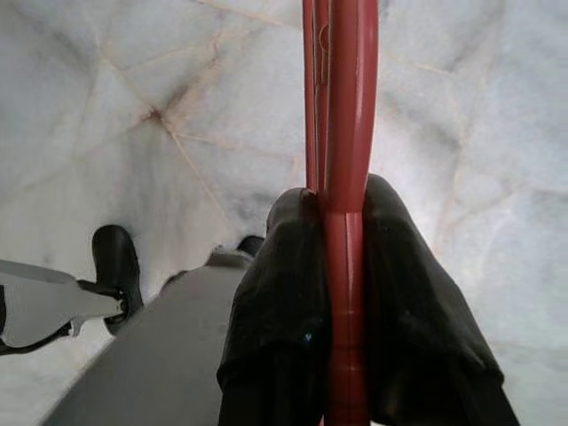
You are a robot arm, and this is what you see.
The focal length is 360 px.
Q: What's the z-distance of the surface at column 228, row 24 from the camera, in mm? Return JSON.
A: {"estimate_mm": 608}
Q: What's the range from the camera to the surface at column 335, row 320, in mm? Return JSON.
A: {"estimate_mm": 64}
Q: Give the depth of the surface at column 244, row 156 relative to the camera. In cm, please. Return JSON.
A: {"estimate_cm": 62}
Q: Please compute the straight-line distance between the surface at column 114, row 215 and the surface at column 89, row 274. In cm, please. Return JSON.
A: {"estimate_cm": 12}
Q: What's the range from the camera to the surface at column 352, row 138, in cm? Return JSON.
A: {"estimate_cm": 6}
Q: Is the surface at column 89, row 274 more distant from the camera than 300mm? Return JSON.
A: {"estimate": true}
